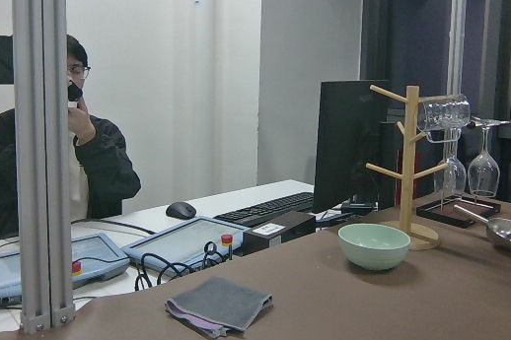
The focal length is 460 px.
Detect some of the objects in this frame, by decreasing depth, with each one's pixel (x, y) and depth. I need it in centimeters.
- black computer mouse: [182, 210]; 144.5 cm
- black keyboard: [254, 216]; 139.1 cm
- black box: [292, 225]; 120.7 cm
- black computer monitor: [351, 115]; 120.3 cm
- wine glass: [483, 173]; 120.2 cm
- wooden mug rack: [422, 237]; 101.4 cm
- clear glass mug: [446, 114]; 99.9 cm
- light green bowl: [368, 246]; 92.0 cm
- gray cloth: [218, 306]; 70.4 cm

